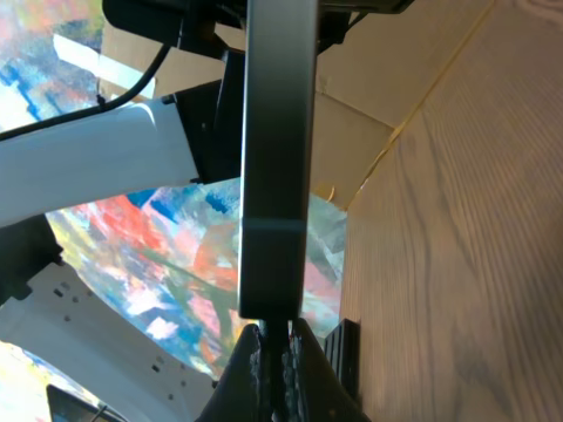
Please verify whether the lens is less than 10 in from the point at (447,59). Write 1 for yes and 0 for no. 0
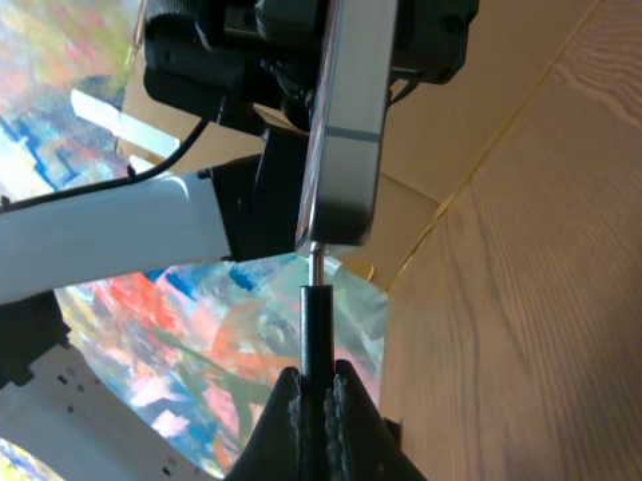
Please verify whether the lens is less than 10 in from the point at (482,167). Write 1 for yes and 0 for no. 0
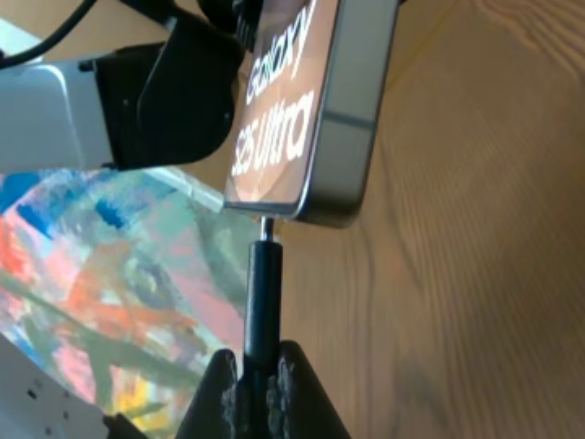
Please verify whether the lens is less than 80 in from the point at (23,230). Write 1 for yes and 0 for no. 1
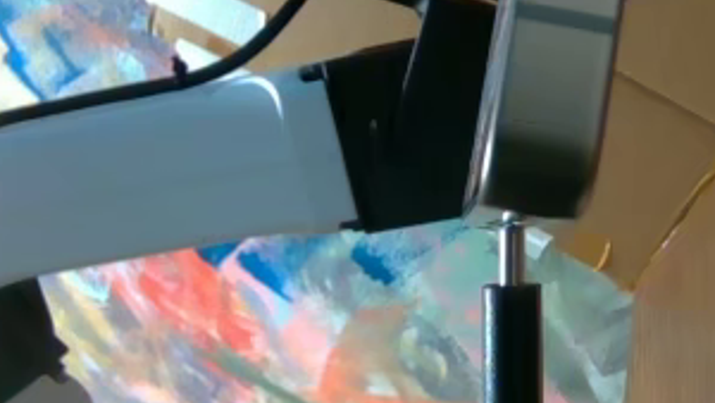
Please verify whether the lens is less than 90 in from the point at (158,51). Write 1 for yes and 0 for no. 1
